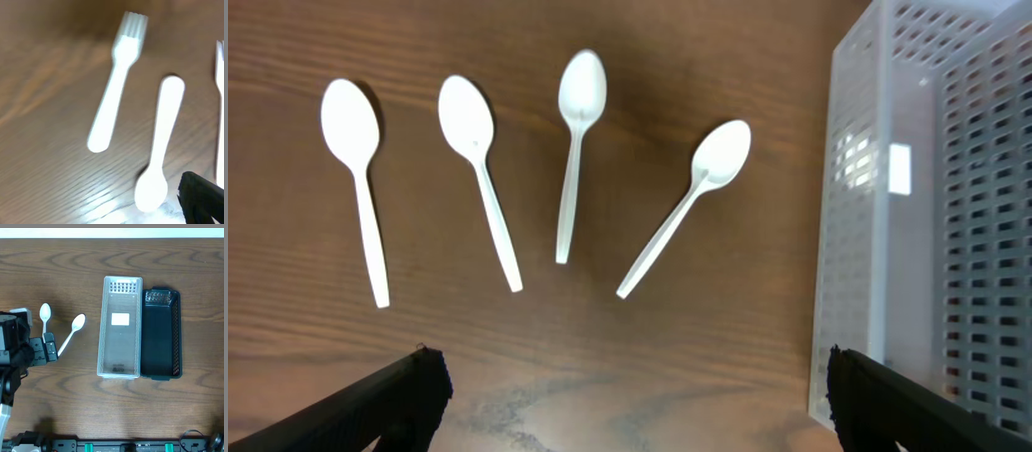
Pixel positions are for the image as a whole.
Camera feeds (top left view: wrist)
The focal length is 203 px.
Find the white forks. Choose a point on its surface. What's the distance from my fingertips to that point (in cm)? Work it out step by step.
Where the fingertips would meet: at (82, 185), depth: about 9.5 cm
White forks: at (116, 81), depth: about 23.8 cm
Ahead = object depth - fingertip depth = 23.8 - 9.5 = 14.3 cm
Right of the fingertips: about 3.9 cm
Down from the fingertips: about -7.0 cm
Total distance = sqrt(ahead^2 + right^2 + down^2) = sqrt(14.3^2 + 3.9^2 + (-7.0)^2) = 16.4 cm
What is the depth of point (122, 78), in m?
0.24
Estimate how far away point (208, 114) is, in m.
0.22
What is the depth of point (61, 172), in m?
0.26
